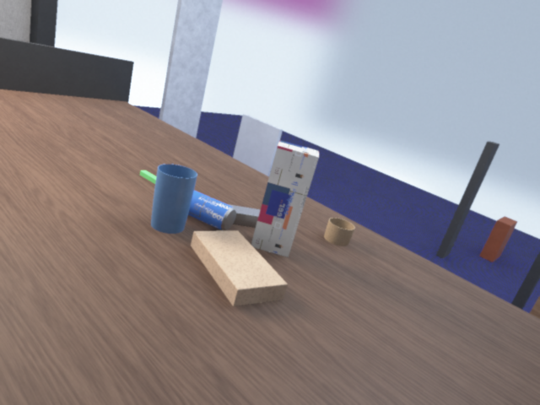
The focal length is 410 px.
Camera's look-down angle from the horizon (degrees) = 20
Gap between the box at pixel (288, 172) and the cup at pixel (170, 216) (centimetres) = 13
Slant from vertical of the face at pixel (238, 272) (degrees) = 90
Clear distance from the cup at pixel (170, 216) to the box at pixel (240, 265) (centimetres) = 5
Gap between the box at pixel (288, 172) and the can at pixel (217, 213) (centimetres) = 5
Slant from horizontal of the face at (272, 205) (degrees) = 90
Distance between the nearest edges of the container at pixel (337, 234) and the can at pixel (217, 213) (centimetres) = 22
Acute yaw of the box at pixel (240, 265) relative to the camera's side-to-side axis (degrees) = 59
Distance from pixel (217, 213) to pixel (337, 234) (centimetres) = 28
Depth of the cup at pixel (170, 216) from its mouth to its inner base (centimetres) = 11
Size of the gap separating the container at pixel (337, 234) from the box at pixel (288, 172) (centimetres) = 12
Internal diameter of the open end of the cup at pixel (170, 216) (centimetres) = 7
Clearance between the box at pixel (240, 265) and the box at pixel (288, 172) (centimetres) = 3
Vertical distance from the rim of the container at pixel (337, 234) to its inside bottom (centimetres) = 4
